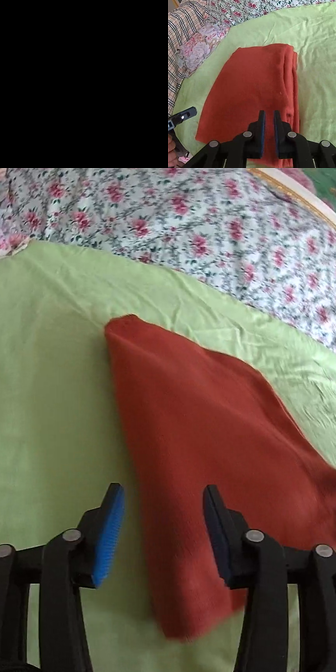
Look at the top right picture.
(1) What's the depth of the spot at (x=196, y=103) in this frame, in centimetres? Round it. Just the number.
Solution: 36
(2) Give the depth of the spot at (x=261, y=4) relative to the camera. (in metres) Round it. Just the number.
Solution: 0.45
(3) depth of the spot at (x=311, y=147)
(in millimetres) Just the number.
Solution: 59
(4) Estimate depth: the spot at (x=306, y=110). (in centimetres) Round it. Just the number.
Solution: 15
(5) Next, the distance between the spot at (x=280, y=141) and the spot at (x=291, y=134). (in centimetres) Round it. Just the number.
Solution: 1
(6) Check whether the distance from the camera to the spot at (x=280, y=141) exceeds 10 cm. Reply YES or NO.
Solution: NO
